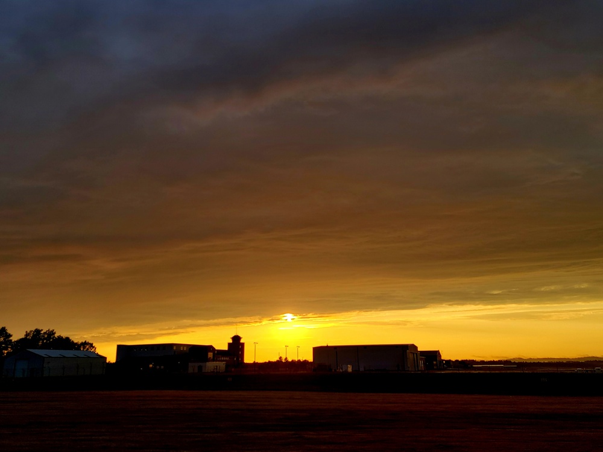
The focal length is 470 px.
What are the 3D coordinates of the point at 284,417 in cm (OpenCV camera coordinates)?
(-118, 1313, 3188)

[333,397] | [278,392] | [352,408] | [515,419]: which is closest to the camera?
[515,419]

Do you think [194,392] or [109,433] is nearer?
[109,433]

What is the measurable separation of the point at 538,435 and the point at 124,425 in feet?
75.3

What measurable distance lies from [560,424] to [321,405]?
20687 millimetres

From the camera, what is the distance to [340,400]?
5272 centimetres

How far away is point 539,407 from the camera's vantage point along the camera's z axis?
1743 inches

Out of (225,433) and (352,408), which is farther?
(352,408)

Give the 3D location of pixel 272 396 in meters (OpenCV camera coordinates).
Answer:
(-3.58, 21.37, 58.28)

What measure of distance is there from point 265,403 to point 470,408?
62.7 ft

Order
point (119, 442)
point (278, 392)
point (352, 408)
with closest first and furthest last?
point (119, 442)
point (352, 408)
point (278, 392)

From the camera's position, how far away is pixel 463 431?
25.9m

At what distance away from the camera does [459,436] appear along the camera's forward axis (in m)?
24.0

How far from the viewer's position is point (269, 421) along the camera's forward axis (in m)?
29.6

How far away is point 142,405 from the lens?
4231cm

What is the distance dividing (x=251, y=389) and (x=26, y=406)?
41.8 meters

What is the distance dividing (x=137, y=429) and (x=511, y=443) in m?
19.0

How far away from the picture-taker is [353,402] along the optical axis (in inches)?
1911

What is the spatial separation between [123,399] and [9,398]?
655 inches

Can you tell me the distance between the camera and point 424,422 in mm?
29719

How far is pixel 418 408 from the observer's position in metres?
40.4

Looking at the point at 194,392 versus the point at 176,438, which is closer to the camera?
the point at 176,438

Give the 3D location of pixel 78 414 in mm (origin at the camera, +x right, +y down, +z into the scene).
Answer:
(-15834, 13434, 33125)
